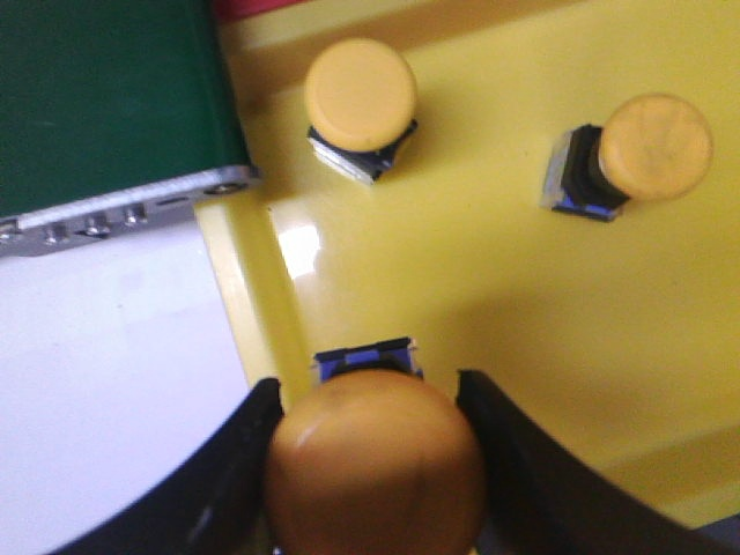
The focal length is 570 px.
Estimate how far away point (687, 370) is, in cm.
26.4
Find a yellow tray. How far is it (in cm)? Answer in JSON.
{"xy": [605, 324], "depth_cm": 26.3}
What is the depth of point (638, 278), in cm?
26.4
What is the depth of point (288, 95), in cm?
26.4
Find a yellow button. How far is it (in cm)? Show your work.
Location: (361, 86)
Endpoints: (360, 38), (360, 150)
Size in the image = 150 - 38 = 112 px
Physical size ~ 3.7 cm
Depth = focal length * physical size / size in the image = 570 * 3.7 / 112 = 18.8 cm
